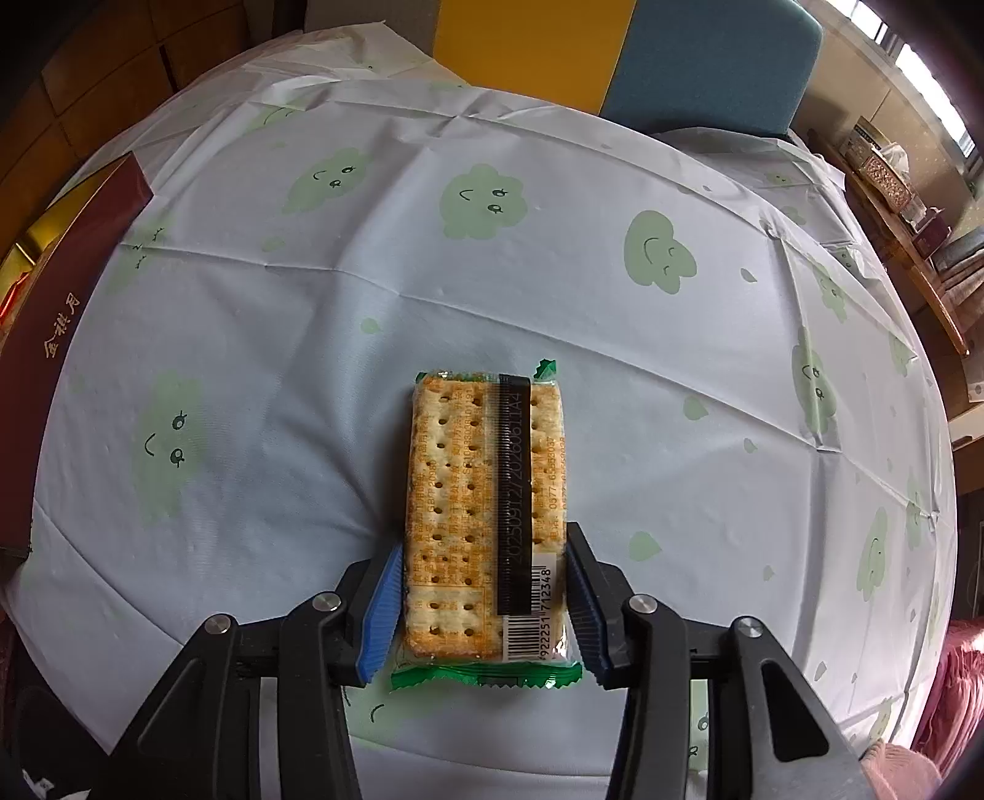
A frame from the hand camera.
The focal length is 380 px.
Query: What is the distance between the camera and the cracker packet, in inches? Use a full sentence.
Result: The distance from the camera to the cracker packet comes out to 4.2 inches.
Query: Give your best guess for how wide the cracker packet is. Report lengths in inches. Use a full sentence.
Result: Edge to edge, the cracker packet spans 1.8 inches.
